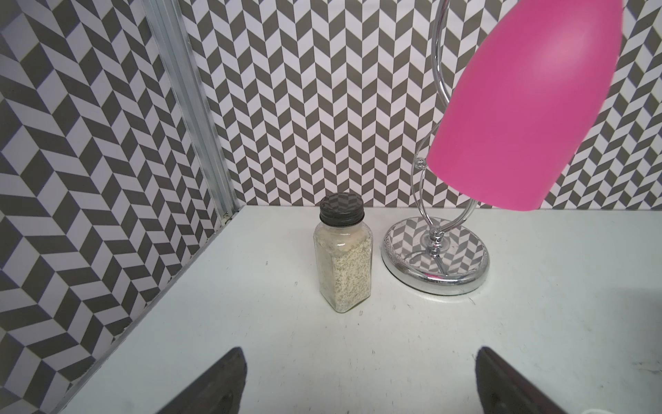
- is the pink lamp at (435, 265) left of the jaws
- no
- How far does the TCP still need to travel forward to reach the level of the pink lamp at (435, 265)? Answer in a sentence.
- The approach-axis offset between the TCP and the pink lamp at (435, 265) is 175 millimeters.
